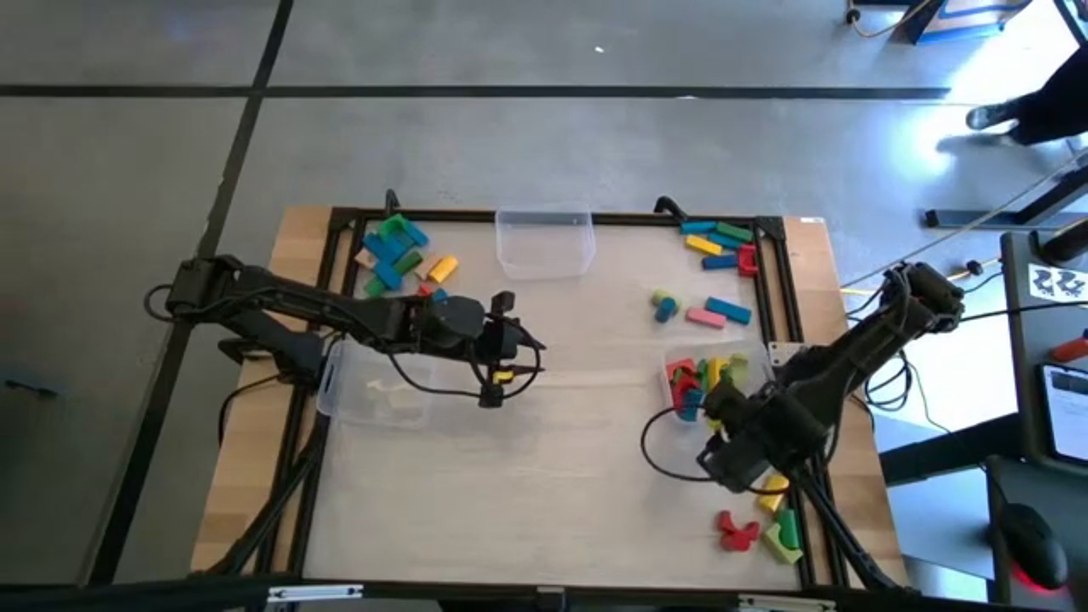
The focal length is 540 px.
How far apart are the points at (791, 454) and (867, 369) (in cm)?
14.0
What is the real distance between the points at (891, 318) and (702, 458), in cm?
32.1
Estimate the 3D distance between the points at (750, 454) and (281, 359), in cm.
73.2
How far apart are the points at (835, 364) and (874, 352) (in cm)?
4.6
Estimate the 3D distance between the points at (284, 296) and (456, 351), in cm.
24.1
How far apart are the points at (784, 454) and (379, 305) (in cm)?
56.9
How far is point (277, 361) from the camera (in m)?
0.894
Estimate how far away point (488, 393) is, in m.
0.807
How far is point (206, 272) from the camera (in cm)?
69.8
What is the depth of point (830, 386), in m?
0.654
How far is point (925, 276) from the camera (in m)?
0.696
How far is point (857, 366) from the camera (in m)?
0.652
